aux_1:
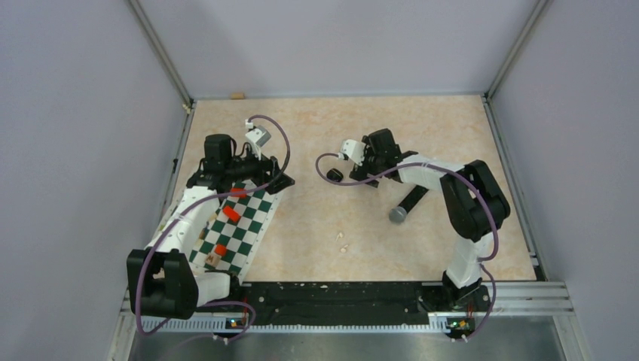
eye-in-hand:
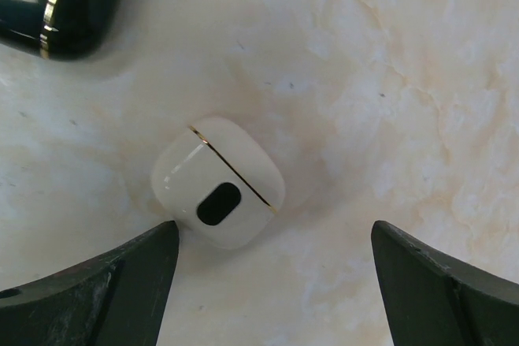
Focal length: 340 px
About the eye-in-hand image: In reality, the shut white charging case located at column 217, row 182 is 5 centimeters wide.
